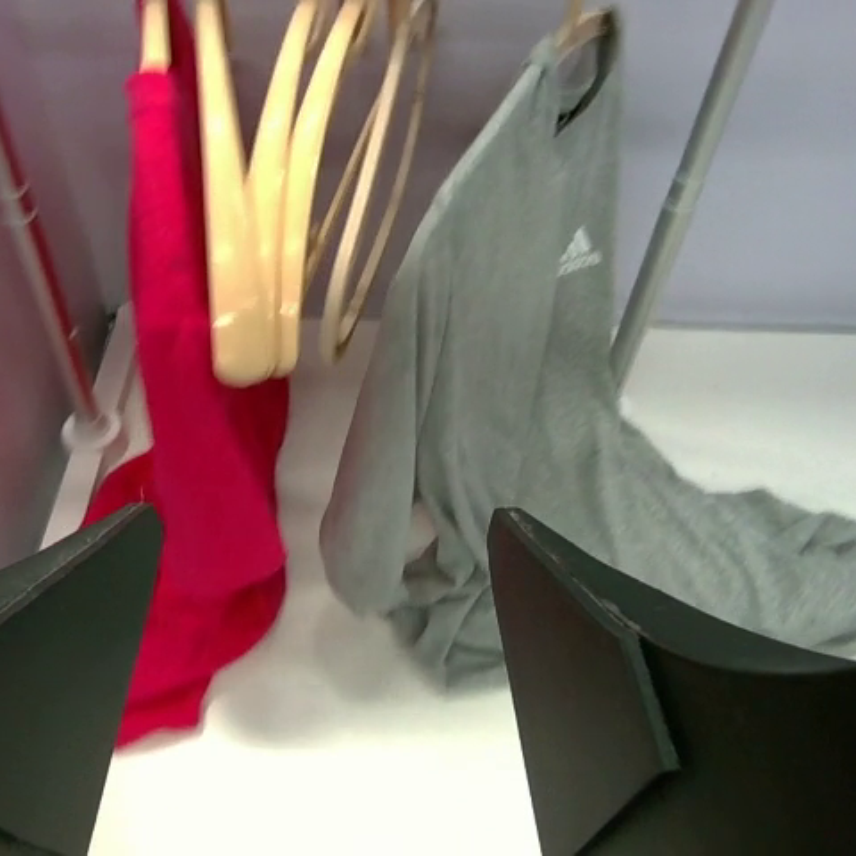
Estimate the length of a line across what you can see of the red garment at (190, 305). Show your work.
Physical span ≈ 43.4 cm
Edge pixels: (183, 727), (195, 64)
Span in pixels = sqrt((195 - 183)^2 + (727 - 64)^2) = 663 px
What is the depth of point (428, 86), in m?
0.648
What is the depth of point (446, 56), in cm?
62.6
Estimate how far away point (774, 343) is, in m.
0.783
